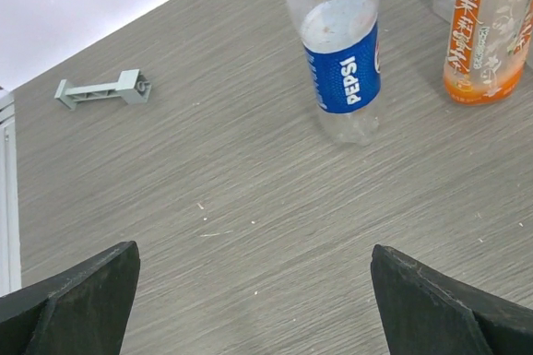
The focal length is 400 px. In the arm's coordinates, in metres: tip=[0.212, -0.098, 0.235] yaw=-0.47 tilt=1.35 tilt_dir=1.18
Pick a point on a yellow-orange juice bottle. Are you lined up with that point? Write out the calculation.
Yellow-orange juice bottle: at (495, 5)
Going straight down, the gripper lands at: (336, 336)
Error right in the image ≈ 0.148 m
Error up in the image ≈ 0.199 m
Image right, in the arm's axes = (cos(yaw), sin(yaw)) = (cos(-0.47), sin(-0.47)) = (0.892, -0.453)
Image up, in the arm's axes = (-sin(yaw), cos(yaw)) = (0.453, 0.892)
Move = error right × image right + error up × image up = 0.148 × (0.892, -0.453) + 0.199 × (0.453, 0.892) = (0.222, 0.110) m
Target = tip + move = (0.212, -0.098) + (0.222, 0.110) = (0.434, 0.012) m
Distance to move = √(0.222² + 0.110²) = 0.248 m
Lined up (within 0.02 m)? 0.248 ≥ 0.02, so no
